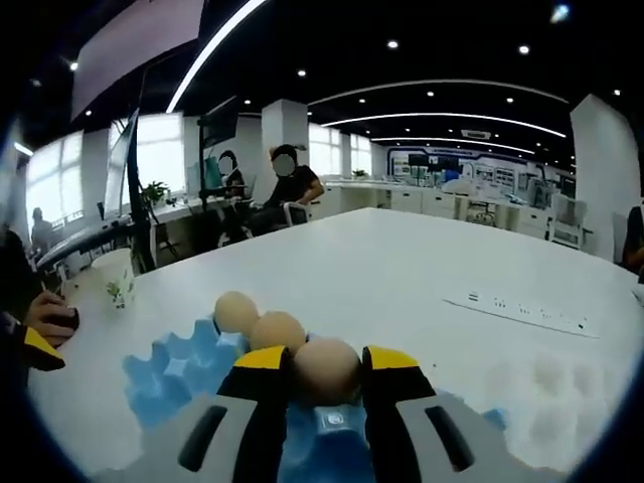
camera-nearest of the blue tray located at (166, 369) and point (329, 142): The blue tray located at (166, 369)
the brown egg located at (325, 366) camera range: 4 inches
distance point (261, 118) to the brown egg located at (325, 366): 224 inches
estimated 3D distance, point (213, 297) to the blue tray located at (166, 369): 7 inches
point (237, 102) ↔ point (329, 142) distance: 195 inches
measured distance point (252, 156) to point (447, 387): 209 inches
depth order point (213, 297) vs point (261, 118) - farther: Point (261, 118)
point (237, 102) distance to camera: 45 inches
